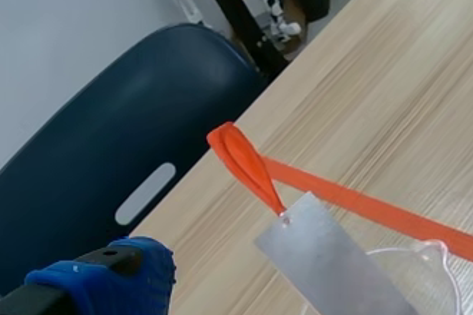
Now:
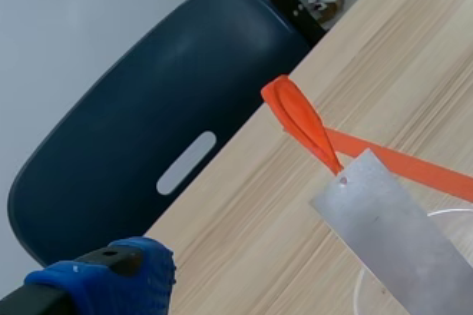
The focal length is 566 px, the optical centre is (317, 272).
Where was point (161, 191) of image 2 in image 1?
[119, 221]
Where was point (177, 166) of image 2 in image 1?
[136, 196]
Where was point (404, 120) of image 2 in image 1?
[354, 158]
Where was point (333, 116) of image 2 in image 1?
[286, 152]
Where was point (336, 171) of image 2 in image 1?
[279, 212]
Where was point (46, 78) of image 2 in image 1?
[6, 105]
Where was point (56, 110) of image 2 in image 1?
[16, 137]
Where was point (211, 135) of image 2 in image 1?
[170, 166]
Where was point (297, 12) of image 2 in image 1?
[261, 43]
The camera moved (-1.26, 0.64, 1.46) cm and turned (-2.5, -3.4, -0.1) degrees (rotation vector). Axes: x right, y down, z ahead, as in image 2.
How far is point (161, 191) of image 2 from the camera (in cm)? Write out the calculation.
In image 1: (119, 221)
Lens distortion: small
Without the rotation = (119, 221) rotated by (2.5, 3.4, 0.1) degrees = (155, 197)
Disparity in x = 155 - 161 = -6 px, too small to triangulate
Depth ≈ 78.1 cm
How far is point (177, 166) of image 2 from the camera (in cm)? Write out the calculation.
In image 1: (136, 196)
Lens distortion: small
Without the rotation = (136, 196) rotated by (2.5, 3.4, 0.1) degrees = (171, 172)
Disparity in x = 171 - 177 = -6 px, too small to triangulate
Depth ≈ 79.2 cm
